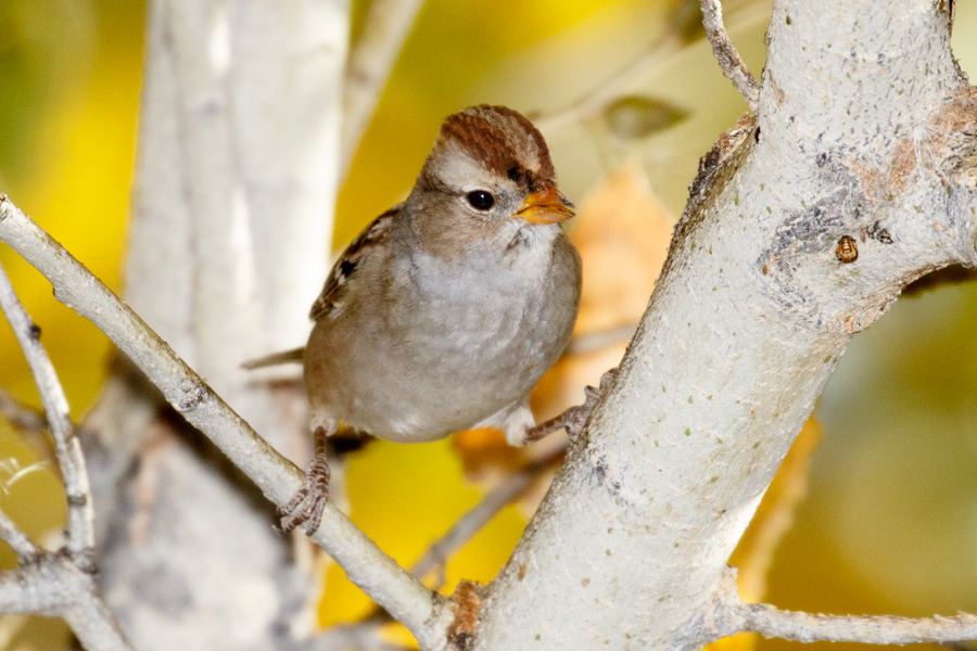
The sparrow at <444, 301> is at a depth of 0.323 metres.
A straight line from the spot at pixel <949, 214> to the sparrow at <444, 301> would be 0.135 metres long.
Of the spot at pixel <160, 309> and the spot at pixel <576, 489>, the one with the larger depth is the spot at pixel <160, 309>.
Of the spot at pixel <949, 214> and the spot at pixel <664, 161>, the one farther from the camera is the spot at pixel <664, 161>.
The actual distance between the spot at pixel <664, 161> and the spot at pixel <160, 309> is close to 0.147 metres.
